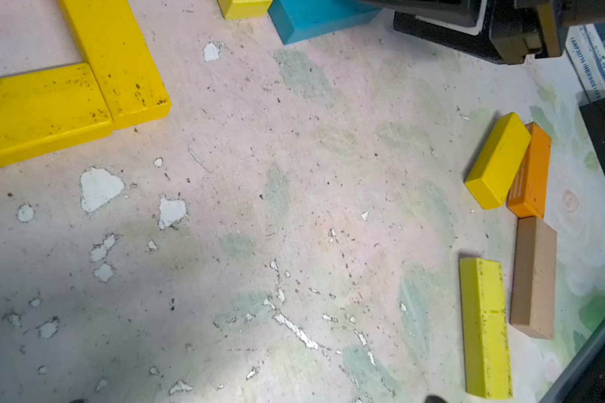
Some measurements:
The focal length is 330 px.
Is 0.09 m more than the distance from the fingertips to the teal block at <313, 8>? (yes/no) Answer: no
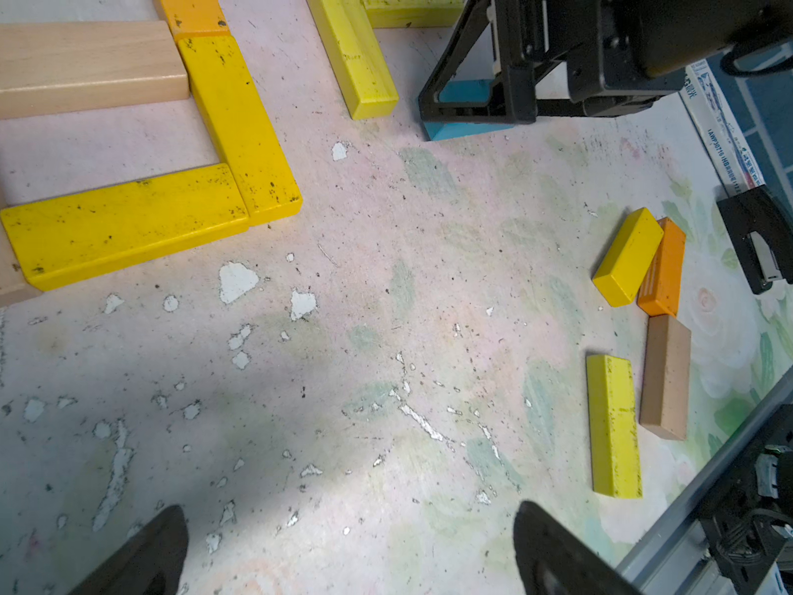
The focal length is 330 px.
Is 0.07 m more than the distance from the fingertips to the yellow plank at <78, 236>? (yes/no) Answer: no
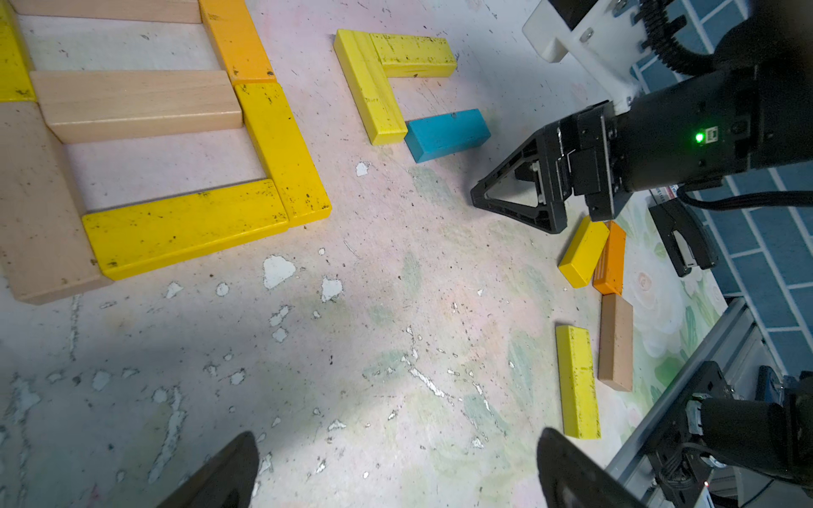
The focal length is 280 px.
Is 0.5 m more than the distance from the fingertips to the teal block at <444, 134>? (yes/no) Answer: yes
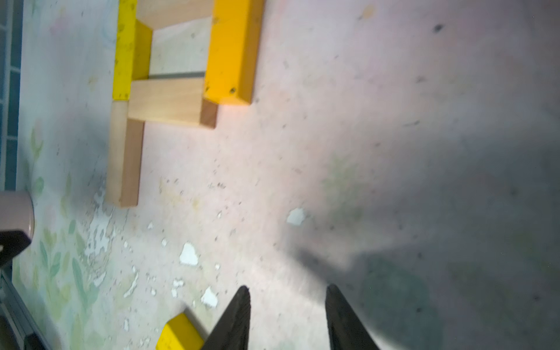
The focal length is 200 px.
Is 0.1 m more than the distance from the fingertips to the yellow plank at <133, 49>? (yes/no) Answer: no
